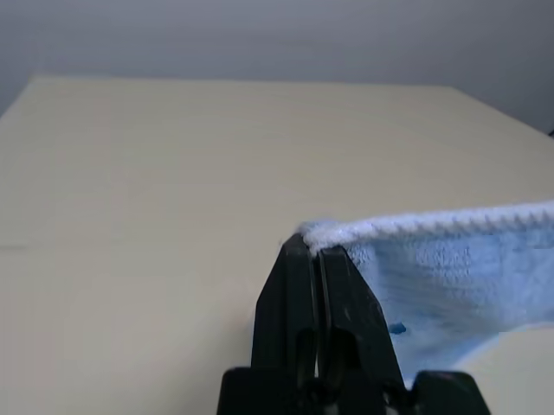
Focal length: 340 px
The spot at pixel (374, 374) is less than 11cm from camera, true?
Yes
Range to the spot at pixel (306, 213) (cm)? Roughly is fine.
40cm
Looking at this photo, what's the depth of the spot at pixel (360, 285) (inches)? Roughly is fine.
4in
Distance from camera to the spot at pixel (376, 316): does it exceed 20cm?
No
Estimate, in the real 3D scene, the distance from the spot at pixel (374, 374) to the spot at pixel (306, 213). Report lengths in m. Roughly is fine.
0.33m
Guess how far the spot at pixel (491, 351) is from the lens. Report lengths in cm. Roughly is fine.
28cm
